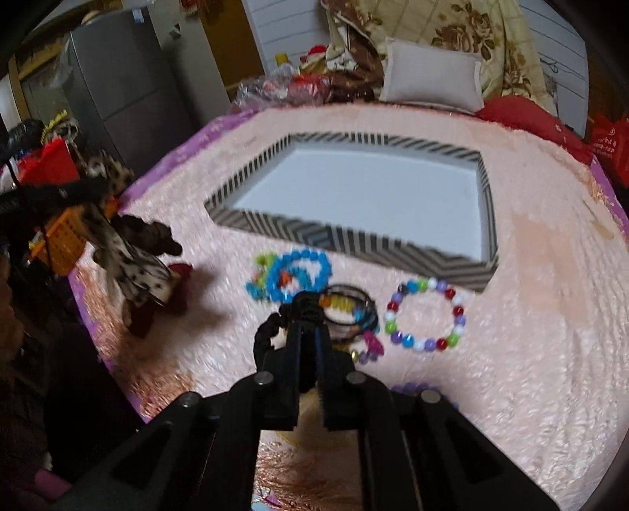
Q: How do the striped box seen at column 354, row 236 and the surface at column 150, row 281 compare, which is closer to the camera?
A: the surface at column 150, row 281
